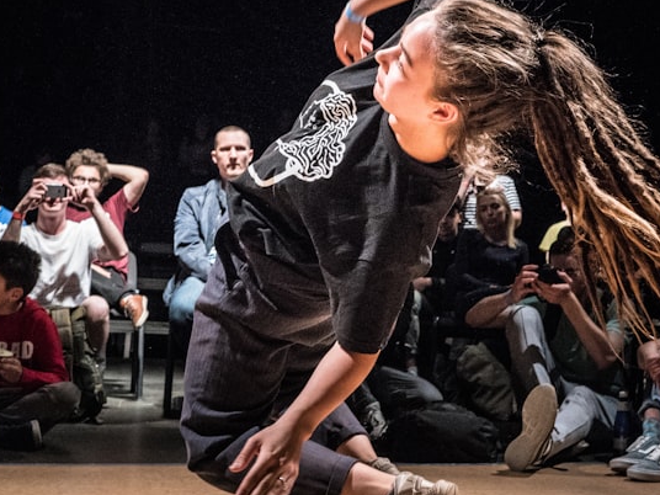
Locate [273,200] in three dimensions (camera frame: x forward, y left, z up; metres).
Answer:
(1.65, 0.10, 0.08)

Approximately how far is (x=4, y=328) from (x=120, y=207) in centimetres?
176

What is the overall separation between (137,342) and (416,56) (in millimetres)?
3815

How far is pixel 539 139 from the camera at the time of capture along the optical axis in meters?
1.38

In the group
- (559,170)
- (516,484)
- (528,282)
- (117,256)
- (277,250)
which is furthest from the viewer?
(117,256)

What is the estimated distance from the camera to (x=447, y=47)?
1.38 m

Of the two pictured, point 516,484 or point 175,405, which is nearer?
point 516,484

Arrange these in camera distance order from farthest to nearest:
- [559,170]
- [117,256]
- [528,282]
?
[117,256]
[528,282]
[559,170]

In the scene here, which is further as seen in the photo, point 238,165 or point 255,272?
point 238,165

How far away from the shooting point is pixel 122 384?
5691mm

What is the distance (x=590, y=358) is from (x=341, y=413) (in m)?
1.96

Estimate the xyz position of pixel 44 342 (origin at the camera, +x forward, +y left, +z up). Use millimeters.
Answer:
(3675, 1073, -362)

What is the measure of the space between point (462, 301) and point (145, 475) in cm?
165

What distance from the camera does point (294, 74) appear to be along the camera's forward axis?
7251 mm

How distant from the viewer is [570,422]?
3.35 m

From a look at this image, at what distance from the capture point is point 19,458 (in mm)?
3215

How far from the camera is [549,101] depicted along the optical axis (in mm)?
1355

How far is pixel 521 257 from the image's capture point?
427 cm

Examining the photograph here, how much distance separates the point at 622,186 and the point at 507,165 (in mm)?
233

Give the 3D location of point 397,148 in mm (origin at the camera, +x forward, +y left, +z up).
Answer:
(1465, -107, 157)

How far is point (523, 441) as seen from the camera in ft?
10.2

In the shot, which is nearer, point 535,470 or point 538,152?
point 538,152

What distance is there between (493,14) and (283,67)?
5965 millimetres
